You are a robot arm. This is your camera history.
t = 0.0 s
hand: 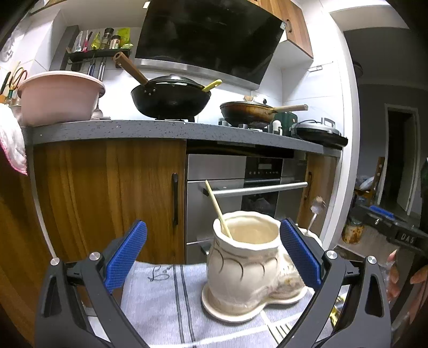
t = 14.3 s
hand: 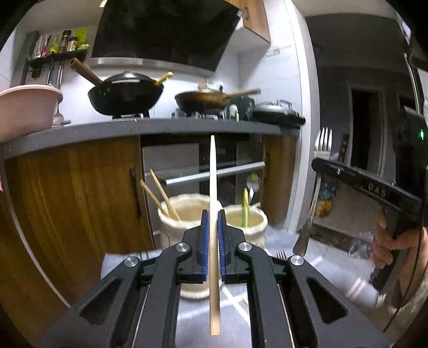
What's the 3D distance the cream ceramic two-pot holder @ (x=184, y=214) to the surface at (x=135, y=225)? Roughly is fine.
32 centimetres
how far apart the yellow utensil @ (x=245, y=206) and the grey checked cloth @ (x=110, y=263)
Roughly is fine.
30 centimetres
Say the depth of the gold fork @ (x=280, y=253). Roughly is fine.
32 centimetres
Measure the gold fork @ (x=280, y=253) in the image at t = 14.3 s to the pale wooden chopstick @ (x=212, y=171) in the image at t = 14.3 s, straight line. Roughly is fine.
28 centimetres
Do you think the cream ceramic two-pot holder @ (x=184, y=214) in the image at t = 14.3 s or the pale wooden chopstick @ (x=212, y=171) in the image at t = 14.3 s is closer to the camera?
The pale wooden chopstick
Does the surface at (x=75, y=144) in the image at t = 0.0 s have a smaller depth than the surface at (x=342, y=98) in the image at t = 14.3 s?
Yes
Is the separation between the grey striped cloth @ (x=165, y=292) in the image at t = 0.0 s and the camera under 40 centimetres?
Yes
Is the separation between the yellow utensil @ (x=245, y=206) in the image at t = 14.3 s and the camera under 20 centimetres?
No
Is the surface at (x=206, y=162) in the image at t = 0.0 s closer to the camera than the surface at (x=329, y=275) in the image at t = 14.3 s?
No
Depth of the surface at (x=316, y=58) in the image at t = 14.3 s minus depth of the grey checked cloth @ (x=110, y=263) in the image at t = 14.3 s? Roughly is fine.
216 centimetres
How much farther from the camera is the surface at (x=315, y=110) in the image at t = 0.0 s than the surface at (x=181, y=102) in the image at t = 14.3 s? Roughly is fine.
19 centimetres
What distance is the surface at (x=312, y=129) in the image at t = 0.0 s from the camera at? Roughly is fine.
75 centimetres
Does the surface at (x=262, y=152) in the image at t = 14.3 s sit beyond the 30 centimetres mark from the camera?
Yes
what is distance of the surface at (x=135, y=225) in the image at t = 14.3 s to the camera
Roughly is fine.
47 centimetres
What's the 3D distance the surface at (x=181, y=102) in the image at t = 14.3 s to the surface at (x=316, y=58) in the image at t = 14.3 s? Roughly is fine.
375 centimetres
